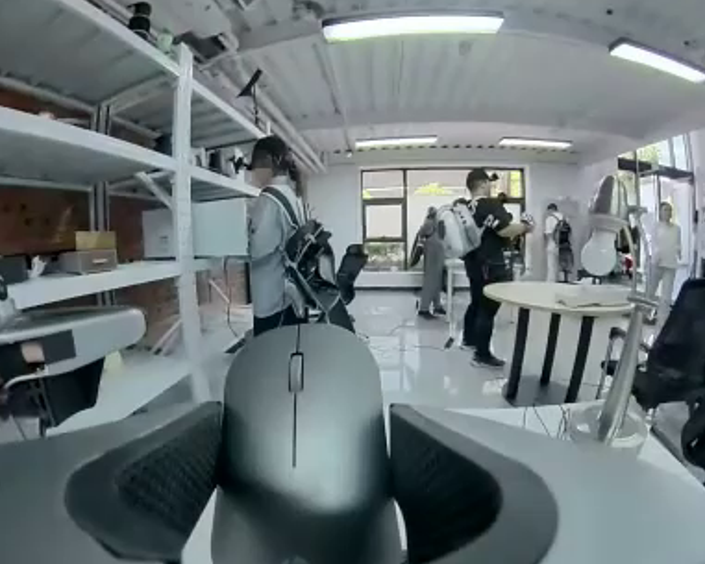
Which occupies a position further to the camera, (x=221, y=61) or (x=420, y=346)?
(x=420, y=346)

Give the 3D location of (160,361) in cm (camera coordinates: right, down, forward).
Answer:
(-83.8, 36.9, 104.1)

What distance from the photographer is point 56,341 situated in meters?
0.112

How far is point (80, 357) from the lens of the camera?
126 millimetres

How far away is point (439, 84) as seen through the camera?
2.829 metres

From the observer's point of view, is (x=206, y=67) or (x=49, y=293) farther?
(x=206, y=67)

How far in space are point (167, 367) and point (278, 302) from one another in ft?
1.866

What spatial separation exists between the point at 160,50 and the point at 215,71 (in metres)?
1.199

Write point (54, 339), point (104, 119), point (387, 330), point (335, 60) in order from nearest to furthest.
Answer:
1. point (54, 339)
2. point (104, 119)
3. point (335, 60)
4. point (387, 330)

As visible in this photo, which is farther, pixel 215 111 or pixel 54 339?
pixel 215 111

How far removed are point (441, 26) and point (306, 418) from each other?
2292mm

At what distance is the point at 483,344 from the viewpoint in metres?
2.409

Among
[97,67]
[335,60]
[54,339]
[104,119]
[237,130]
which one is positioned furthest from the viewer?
[335,60]

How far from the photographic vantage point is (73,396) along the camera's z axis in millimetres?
152

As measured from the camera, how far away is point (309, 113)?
3490 millimetres

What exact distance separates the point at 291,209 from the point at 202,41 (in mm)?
1559

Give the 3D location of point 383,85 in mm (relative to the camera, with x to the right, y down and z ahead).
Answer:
(437, -2290, 2878)

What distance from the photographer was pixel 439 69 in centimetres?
252.0

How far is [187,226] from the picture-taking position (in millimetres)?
1051

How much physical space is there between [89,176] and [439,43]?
2925 mm

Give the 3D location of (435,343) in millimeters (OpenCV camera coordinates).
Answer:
(909, 662, 3021)

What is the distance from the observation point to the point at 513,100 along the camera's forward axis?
10.243ft

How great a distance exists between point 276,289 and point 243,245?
9.98 inches
